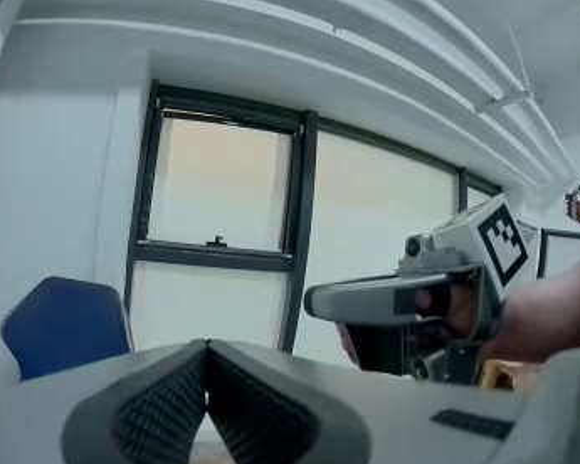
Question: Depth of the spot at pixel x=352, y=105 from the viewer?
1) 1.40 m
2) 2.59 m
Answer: 1) 1.40 m

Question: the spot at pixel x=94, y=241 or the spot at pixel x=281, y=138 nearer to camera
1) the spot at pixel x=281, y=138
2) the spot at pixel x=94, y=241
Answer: 2) the spot at pixel x=94, y=241

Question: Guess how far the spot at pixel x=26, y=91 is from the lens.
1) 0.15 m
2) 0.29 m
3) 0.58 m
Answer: 3) 0.58 m

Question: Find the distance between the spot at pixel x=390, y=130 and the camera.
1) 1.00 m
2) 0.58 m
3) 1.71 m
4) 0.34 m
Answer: 3) 1.71 m

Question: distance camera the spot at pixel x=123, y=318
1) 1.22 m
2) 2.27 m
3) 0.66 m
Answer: 3) 0.66 m

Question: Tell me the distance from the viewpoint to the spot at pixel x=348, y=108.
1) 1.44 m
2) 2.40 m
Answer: 1) 1.44 m

